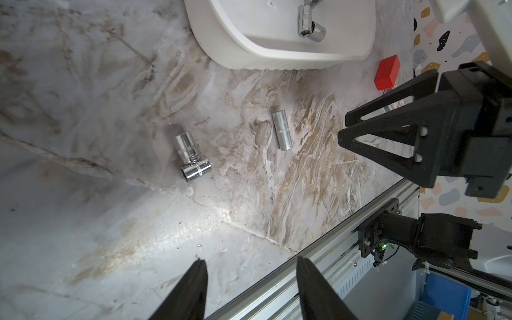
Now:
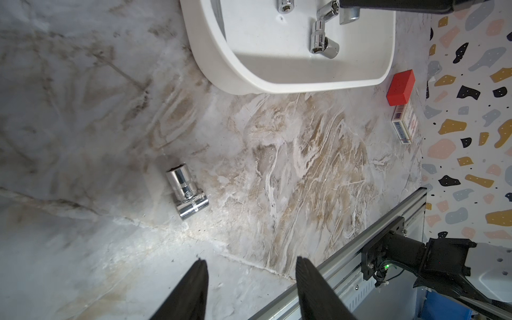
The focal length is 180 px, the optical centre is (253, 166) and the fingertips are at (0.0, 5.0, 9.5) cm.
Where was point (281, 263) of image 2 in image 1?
[280, 234]
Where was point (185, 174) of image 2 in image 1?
[189, 139]
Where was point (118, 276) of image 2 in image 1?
[131, 232]
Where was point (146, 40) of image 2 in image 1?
[151, 20]
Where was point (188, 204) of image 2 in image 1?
[193, 167]
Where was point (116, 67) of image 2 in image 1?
[126, 42]
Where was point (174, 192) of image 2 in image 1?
[180, 156]
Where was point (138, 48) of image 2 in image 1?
[145, 26]
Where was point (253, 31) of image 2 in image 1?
[247, 14]
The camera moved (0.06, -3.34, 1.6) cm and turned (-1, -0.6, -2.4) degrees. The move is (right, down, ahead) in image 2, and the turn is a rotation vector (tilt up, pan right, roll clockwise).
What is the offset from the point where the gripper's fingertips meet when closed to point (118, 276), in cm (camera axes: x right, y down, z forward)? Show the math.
In image 1: (131, 232)
Lens distortion: small
Without the rotation = (131, 232) rotated by (1, 0.6, 2.4) degrees = (132, 223)
Shift in y = 223 − 276 = -53 px
Pixels from centre = 223 − 166 = 57 px
Depth = (focal length × move down − pixels from centre × move ahead) ÷ shift = (180 × (-3.34) − 57 × 1.6) ÷ (-53) = (-601.2 − 91.2) ÷ (-53) = -692.4 ÷ (-53) = 13.1 cm
Right of the camera ≈ -9.9 cm
Down from the camera ≈ 7.5 cm
Offset = (right, down, depth) − fingertips = (-9.9, 7.5, 13.1) − (0.0, 5.0, 9.5) = (-9.9, 2.5, 3.6) cm
Between the fingers? no
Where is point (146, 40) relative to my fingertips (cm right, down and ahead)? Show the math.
In image 1: (151, 20)
Lens distortion: small, but non-square pixels can throw off triangulation
Depth ≈ 13.5 cm
Right of the camera ≈ -8.0 cm
Down from the camera ≈ -8.8 cm
Offset = (right, down, depth) − fingertips = (-8.0, -8.8, 13.5) − (0.0, 5.0, 9.5) = (-8.0, -13.8, 4.0) cm
Between the fingers? no
